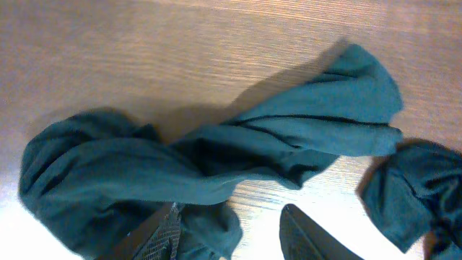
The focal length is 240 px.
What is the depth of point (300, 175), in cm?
32.0
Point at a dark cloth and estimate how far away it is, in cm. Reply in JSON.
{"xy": [102, 172], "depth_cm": 25.2}
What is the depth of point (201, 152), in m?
0.311
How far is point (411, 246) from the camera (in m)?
0.327
